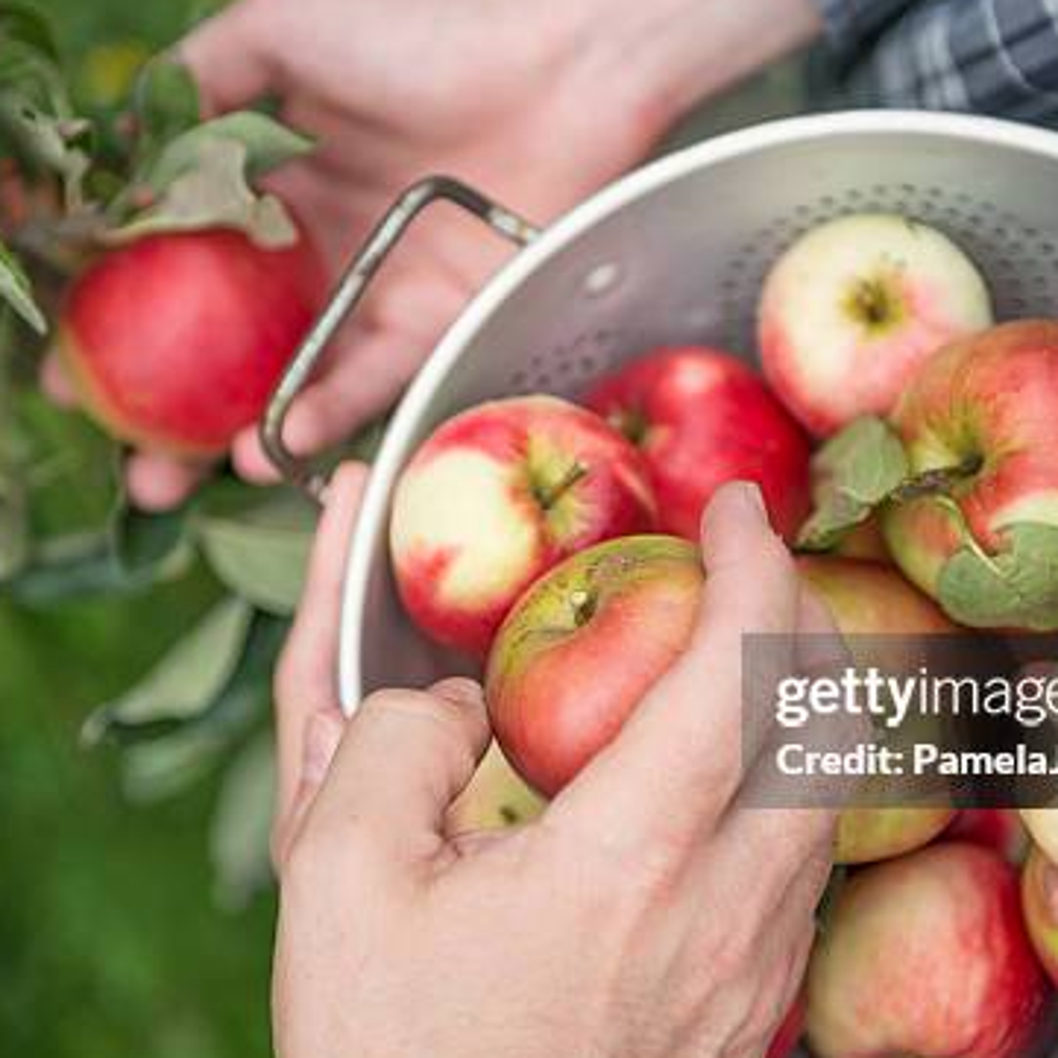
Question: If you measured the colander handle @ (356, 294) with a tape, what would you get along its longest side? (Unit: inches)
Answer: Approx. 3.4 in.

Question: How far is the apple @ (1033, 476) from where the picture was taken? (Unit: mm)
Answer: Approx. 684 mm.

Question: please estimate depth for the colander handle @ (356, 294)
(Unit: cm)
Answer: Approx. 71.5 cm.

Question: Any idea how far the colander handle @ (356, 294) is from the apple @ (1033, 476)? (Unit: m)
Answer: Approx. 0.183 m.

